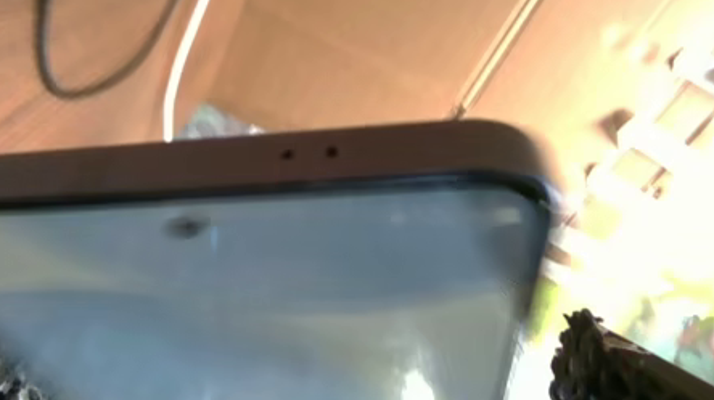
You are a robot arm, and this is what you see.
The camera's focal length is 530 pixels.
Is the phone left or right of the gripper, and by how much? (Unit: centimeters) left by 0.6
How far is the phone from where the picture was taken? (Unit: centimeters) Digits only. 6.1
